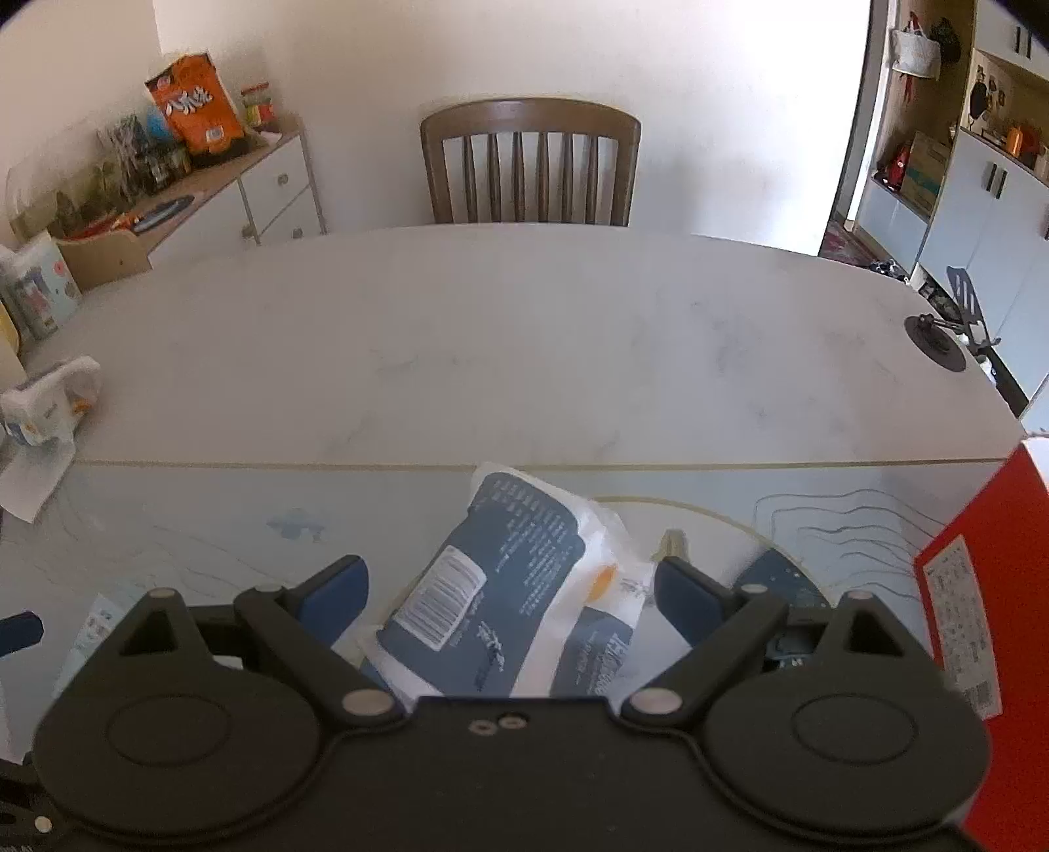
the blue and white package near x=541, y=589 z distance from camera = 182 mm.
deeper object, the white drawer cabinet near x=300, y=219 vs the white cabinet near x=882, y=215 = The white cabinet.
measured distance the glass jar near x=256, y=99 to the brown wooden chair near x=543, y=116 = 622 mm.
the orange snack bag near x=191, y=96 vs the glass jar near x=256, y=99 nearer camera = The orange snack bag.
